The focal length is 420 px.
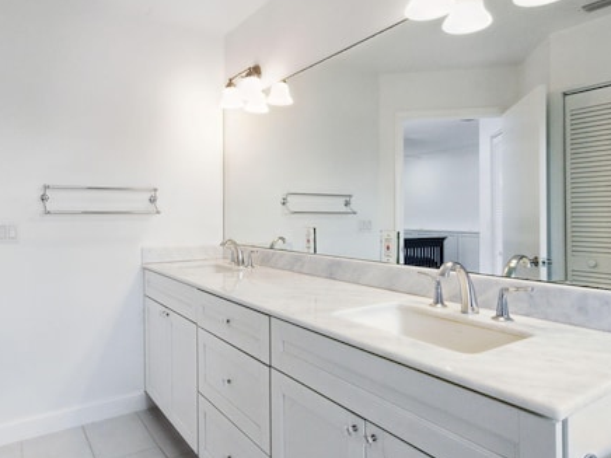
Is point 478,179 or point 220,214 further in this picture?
point 220,214

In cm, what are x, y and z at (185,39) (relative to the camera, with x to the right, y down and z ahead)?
(-79, -125, 263)

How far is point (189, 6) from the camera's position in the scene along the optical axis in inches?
92.3

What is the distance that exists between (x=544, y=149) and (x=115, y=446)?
2.32m

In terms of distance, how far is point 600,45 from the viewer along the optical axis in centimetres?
120

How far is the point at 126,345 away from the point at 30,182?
1.09 m

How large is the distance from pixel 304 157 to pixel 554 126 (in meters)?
1.24

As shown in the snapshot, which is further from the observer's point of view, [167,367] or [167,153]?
[167,153]

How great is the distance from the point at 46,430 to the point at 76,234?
1.07 metres

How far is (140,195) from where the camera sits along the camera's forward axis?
8.12 feet

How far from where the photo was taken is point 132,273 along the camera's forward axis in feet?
8.13

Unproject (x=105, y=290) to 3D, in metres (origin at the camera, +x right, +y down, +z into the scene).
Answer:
(-1.17, 0.36, 2.38)

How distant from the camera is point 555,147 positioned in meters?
1.31

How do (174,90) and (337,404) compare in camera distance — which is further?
(174,90)

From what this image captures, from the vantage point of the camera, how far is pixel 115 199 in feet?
7.82

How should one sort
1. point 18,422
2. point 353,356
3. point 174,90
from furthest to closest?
point 174,90 > point 18,422 > point 353,356

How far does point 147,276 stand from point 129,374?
1.98 ft

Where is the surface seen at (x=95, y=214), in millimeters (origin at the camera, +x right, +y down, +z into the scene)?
(-1215, -81, 2320)

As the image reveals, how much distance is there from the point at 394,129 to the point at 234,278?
3.33 feet

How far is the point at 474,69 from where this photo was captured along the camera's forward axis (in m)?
1.52

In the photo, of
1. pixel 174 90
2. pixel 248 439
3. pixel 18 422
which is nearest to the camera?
pixel 248 439

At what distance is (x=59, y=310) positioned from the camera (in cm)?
225

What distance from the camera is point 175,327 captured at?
2.07 metres
